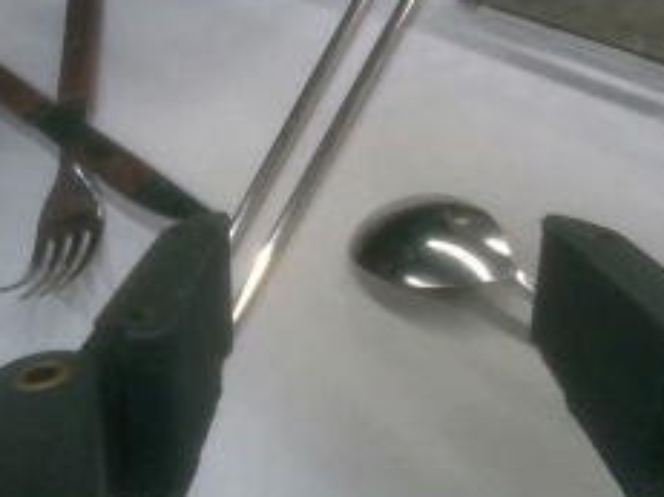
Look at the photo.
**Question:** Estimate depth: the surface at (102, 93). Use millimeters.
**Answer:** About 259 millimeters.

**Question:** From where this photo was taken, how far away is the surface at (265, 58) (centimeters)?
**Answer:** It's about 25.7 centimeters away.

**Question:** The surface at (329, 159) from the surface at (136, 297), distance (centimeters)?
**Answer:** Best guess: 14.9 centimeters.

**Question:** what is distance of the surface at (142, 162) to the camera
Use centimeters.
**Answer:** Maybe 22.1 centimeters.

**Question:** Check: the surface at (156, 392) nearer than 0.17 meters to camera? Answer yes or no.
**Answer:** Yes.

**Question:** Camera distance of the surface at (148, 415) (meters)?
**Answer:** About 0.070 meters from the camera.

